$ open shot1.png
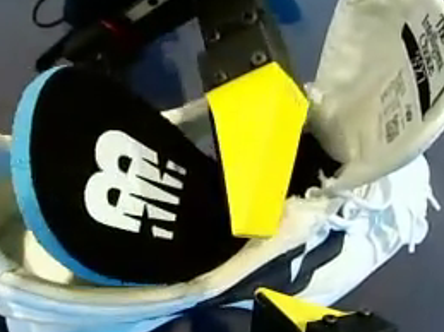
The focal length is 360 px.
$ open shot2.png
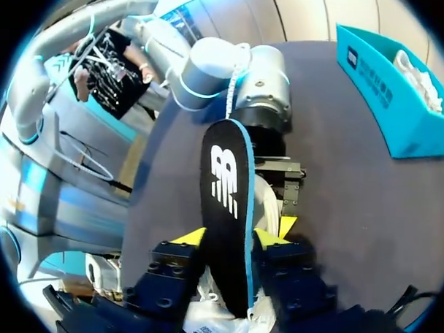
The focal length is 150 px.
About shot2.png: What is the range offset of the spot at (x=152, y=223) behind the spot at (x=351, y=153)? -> 11.6 cm
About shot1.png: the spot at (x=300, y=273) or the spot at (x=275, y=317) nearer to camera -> The spot at (x=275, y=317)
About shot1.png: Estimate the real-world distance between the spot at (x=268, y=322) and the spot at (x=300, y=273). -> 6.2 cm
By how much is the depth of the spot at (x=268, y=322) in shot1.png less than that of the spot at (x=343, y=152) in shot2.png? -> 10.4 cm
